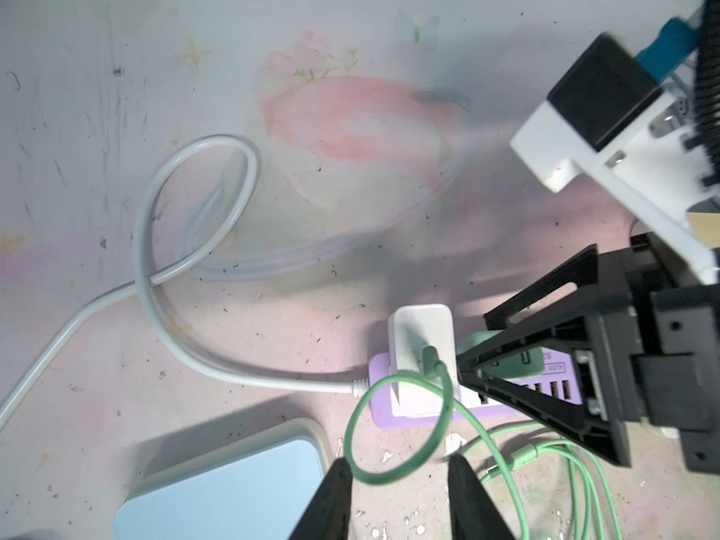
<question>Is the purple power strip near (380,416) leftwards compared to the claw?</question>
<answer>Yes</answer>
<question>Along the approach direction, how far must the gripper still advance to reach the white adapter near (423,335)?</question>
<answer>3.1 in</answer>
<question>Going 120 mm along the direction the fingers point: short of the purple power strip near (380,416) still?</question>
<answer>No</answer>
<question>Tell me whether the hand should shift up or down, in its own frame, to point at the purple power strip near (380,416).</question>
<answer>Down</answer>
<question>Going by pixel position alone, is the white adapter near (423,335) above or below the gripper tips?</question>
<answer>Above</answer>
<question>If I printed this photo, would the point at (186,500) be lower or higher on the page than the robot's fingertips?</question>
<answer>Lower</answer>
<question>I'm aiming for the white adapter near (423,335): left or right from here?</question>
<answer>Right</answer>
